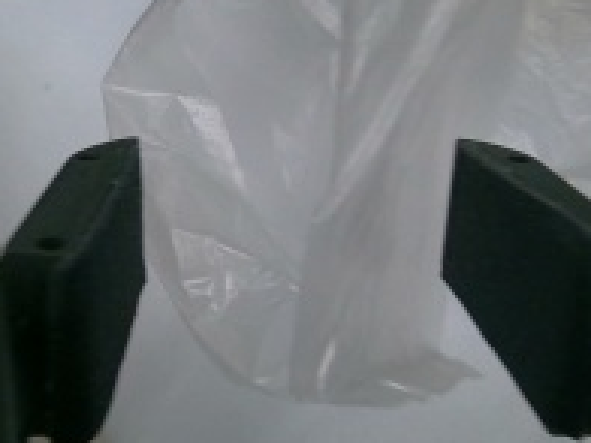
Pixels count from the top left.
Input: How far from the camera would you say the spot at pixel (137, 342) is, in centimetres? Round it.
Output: 21
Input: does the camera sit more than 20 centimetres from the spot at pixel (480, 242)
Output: no
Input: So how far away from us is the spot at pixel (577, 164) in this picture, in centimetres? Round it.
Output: 23
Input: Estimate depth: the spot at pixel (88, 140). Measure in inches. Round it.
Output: 10
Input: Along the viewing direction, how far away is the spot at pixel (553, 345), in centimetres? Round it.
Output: 9
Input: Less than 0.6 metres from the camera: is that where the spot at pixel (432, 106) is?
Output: yes
